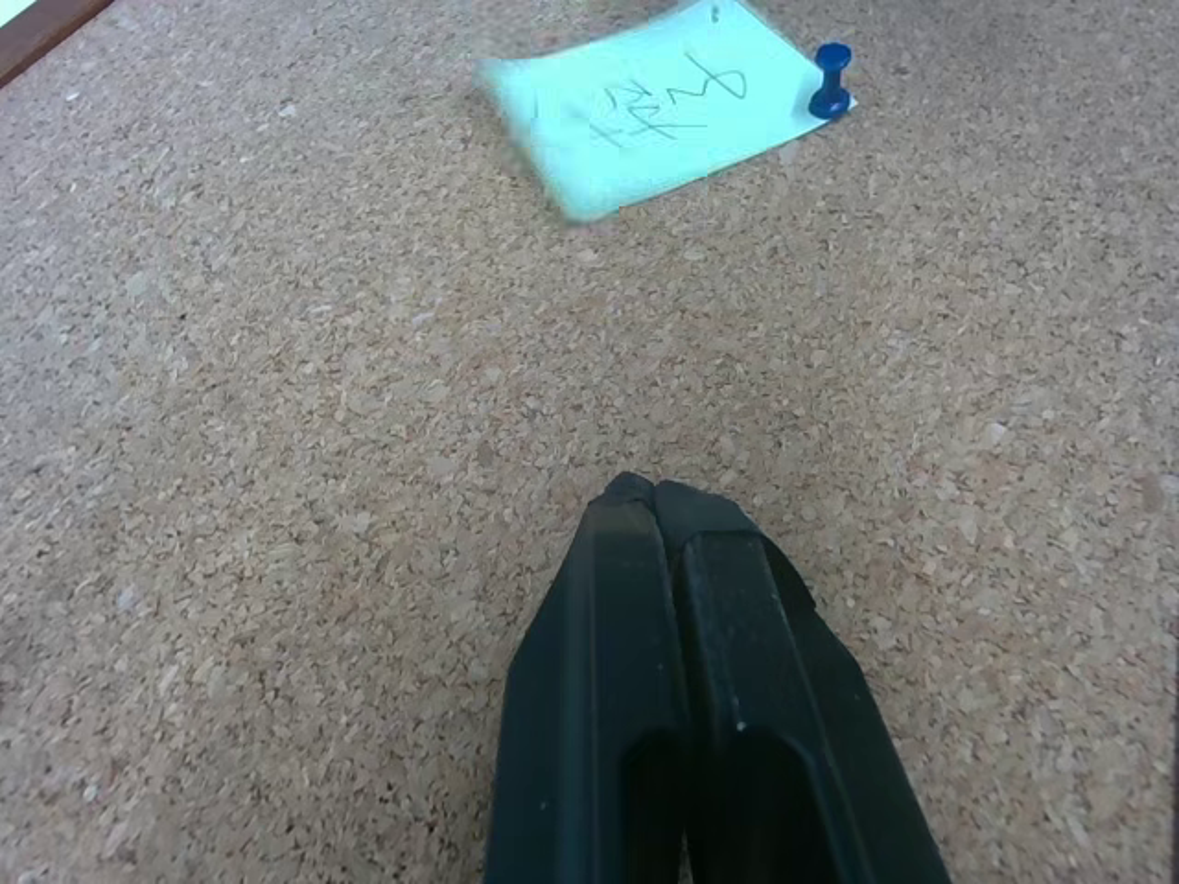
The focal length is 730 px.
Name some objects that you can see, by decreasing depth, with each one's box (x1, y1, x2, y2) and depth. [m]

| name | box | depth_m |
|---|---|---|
| light green paper note | [484, 0, 823, 221] | 0.152 |
| blue push pin | [809, 42, 853, 120] | 0.141 |

